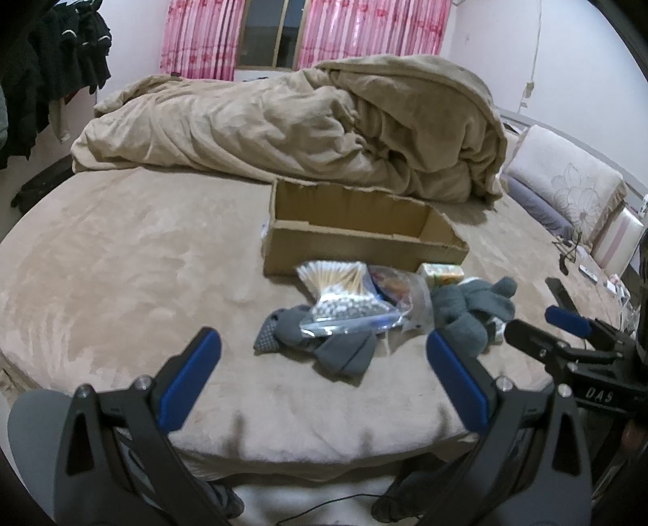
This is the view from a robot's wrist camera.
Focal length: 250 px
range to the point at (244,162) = 46.0 centimeters
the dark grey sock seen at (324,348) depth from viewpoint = 19.3 centimeters
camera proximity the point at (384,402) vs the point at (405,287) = The point at (384,402)
